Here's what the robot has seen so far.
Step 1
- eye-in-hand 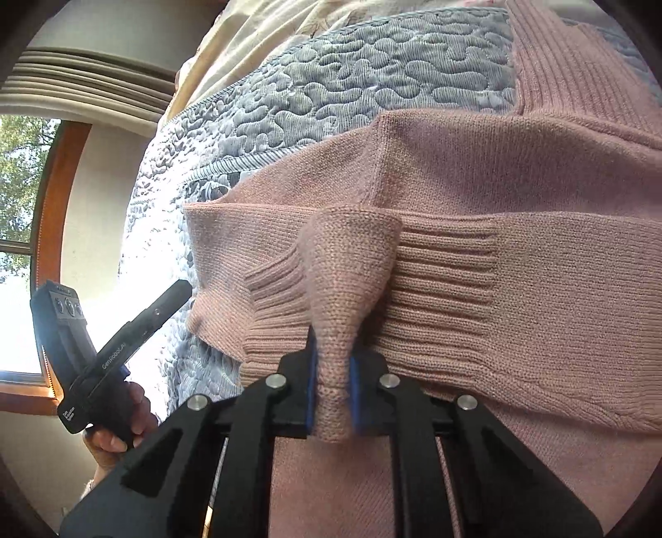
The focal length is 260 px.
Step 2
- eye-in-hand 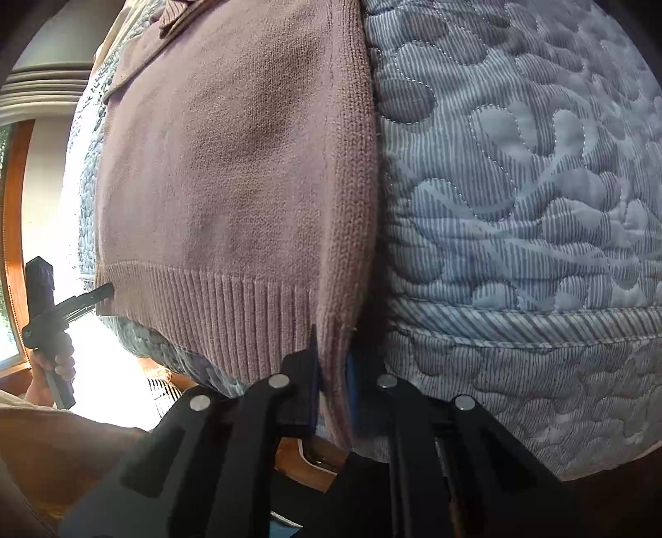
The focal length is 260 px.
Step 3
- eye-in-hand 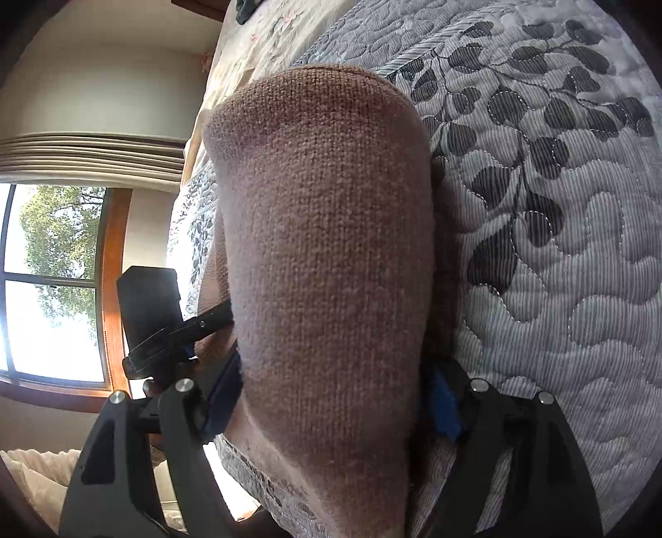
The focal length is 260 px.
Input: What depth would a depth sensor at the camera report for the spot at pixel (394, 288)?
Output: 7.6 cm
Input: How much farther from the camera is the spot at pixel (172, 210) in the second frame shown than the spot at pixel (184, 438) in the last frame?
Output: 12.4 cm
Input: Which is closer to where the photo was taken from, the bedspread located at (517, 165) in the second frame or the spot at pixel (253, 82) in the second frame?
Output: The bedspread located at (517, 165) in the second frame
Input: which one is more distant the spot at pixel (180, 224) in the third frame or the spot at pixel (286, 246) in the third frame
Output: The spot at pixel (180, 224) in the third frame
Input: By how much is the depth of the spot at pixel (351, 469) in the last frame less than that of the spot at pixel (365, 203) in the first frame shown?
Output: 8.1 cm
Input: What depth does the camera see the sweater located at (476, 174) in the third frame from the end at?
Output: 12.1 cm
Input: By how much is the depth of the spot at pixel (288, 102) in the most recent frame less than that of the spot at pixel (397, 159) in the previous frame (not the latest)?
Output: 2.6 cm
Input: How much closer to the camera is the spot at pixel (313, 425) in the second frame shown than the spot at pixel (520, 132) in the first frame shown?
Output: 2.5 cm
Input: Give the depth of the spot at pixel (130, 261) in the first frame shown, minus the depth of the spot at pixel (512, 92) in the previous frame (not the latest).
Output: 36.7 cm
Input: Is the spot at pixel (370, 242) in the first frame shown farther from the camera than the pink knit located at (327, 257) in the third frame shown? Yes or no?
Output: Yes
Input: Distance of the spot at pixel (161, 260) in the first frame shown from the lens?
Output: 33.0 cm
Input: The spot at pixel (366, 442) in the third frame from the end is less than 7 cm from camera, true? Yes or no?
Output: No
